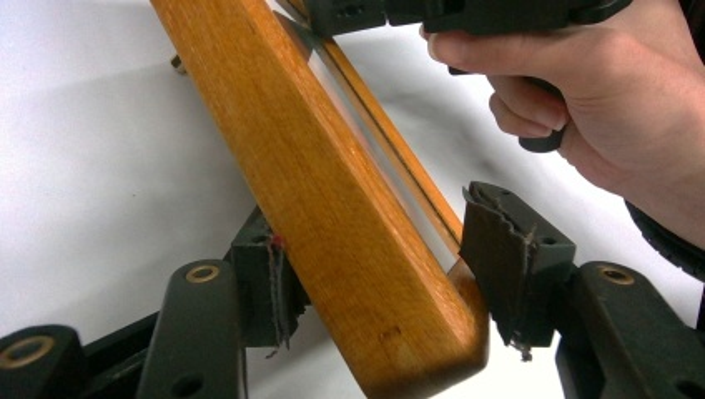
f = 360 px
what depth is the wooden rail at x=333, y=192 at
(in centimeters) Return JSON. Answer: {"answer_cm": 7.5}
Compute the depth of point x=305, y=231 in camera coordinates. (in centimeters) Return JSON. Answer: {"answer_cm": 7.7}
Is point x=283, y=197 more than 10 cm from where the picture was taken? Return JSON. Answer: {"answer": false}
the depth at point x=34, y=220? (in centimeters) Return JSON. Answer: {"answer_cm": 11.3}
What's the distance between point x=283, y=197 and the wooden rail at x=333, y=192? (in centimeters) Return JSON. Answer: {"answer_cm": 1.1}
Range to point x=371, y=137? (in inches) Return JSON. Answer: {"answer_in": 5.9}
